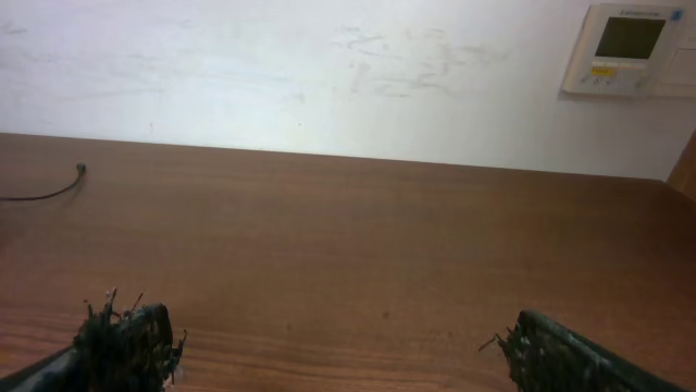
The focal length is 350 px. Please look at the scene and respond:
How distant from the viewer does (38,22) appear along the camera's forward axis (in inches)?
21.22

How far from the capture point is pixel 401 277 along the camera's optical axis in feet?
1.19

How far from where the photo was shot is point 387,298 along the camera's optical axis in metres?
0.34

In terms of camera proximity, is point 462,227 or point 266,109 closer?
point 462,227

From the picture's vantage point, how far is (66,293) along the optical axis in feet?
1.04

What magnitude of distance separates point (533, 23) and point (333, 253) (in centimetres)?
44.5

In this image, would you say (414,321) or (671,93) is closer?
(414,321)

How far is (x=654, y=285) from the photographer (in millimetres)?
376

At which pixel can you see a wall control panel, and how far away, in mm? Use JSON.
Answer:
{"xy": [624, 46], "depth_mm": 515}

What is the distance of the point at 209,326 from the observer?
29.6 cm

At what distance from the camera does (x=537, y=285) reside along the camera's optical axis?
0.36m

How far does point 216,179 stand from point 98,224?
161 mm

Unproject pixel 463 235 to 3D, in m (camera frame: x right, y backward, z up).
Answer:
(0.146, -0.434, -0.050)

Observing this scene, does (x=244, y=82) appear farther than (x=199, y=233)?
Yes

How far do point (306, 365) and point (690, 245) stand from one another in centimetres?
50.7

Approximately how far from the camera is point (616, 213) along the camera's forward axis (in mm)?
505

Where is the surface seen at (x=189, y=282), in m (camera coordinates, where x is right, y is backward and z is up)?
(-0.149, -0.338, -0.084)

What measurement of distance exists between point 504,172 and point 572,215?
5.40 inches
